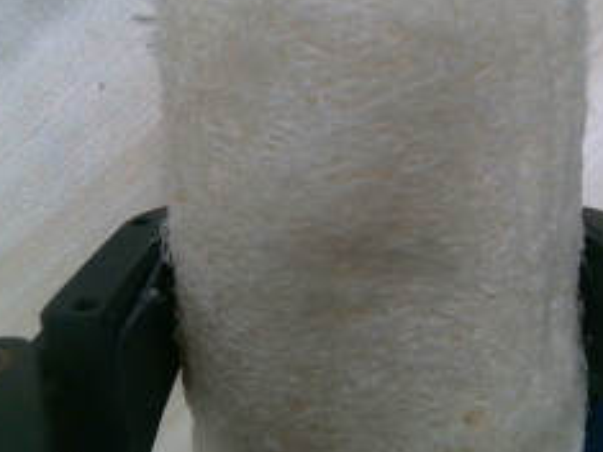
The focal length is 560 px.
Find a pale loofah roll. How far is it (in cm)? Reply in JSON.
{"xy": [370, 44], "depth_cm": 6.2}
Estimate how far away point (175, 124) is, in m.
0.07
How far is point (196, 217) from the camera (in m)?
0.07
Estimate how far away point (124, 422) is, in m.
0.07
